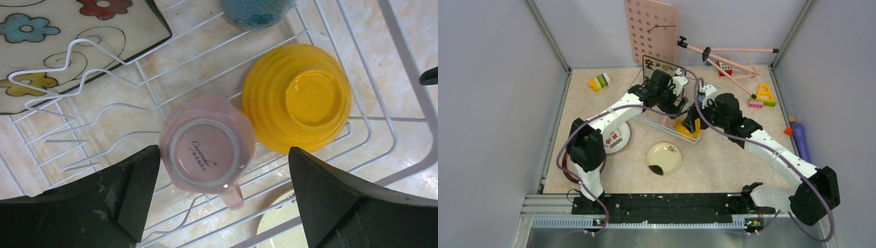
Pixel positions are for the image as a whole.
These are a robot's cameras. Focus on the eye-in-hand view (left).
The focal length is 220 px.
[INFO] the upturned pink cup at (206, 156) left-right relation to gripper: Left
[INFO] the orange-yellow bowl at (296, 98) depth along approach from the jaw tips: 7.2 centimeters
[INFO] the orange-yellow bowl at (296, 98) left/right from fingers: Right: 6.9 centimeters
